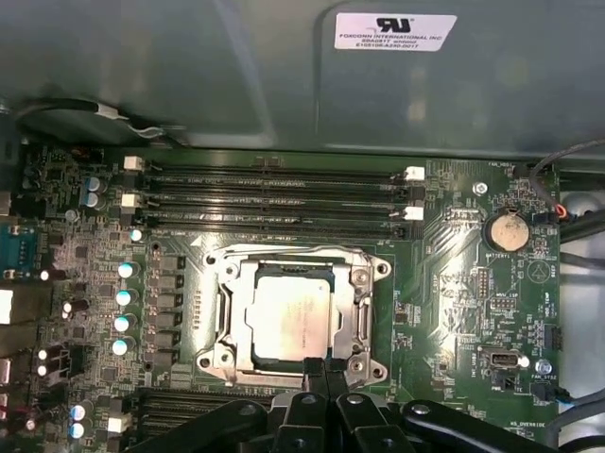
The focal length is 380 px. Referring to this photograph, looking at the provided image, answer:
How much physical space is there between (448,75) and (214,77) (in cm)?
8.1

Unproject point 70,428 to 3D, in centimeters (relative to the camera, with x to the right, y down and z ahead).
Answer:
(-12.2, 10.5, 19.6)

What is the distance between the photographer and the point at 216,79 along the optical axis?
0.137 m

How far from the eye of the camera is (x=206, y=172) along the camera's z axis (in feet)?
0.690

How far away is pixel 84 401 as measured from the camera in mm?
201

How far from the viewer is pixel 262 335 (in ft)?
0.645

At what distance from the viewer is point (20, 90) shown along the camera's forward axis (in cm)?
15.2

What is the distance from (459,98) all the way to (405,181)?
0.062 metres

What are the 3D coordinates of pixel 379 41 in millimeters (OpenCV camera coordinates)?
(22, -53, 104)

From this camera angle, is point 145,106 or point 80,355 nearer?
point 145,106

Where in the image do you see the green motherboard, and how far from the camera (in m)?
[454, 284], 0.203 m

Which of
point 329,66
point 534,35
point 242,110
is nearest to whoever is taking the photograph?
point 534,35

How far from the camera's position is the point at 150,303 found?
207 mm

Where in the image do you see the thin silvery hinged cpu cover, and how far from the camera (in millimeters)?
(364,301), 198 millimeters

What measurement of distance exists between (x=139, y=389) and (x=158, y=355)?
0.023 m

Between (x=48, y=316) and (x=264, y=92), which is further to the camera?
(x=48, y=316)

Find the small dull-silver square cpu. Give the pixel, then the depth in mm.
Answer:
(288, 316), 196 mm

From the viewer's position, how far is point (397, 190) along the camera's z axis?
7.85 inches

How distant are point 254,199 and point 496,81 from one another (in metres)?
0.128

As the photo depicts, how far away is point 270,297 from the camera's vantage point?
0.198 metres
